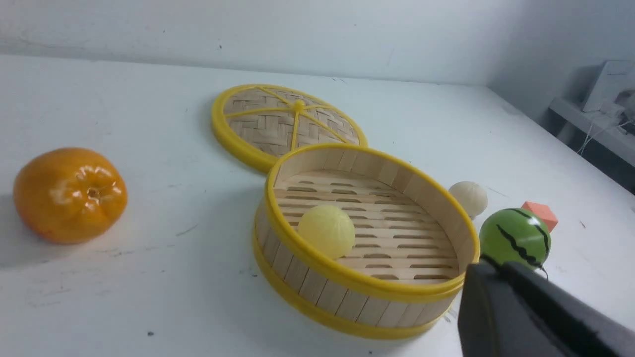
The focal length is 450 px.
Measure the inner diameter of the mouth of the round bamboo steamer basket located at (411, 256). about 20.5 cm
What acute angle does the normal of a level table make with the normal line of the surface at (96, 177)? about 46°
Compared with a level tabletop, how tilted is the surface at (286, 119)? about 11°
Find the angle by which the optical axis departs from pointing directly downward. about 57°
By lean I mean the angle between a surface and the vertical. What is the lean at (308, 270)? about 3°
